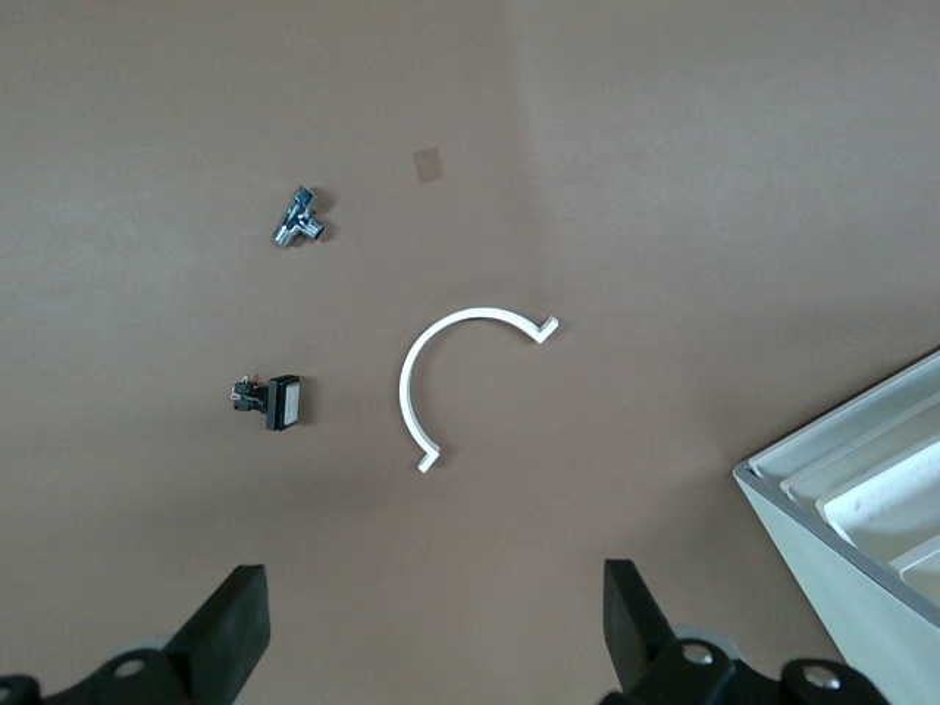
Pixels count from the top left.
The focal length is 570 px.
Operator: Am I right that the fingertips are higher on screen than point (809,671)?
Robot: Yes.
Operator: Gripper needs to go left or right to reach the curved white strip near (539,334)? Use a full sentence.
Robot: With the gripper as reference, the curved white strip near (539,334) sits to the right.
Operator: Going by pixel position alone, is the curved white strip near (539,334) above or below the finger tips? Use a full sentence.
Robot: In the image, the curved white strip near (539,334) is above the finger tips.
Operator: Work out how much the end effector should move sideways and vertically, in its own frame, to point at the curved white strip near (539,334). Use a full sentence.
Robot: To line the gripper up with the curved white strip near (539,334) in its own frame, it should move 0.072 m right and 0.052 m up.
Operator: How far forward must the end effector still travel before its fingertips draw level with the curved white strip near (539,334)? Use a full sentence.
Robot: Counting only the direction the gripper points, the curved white strip near (539,334) is ahead of the jaw tips by 0.388 m.
